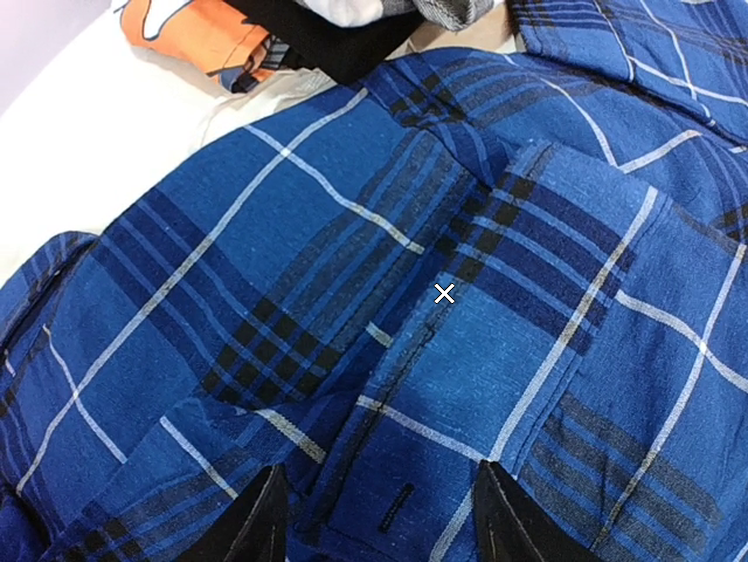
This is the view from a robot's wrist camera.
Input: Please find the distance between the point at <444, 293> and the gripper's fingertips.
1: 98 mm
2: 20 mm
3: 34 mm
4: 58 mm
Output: 4: 58 mm
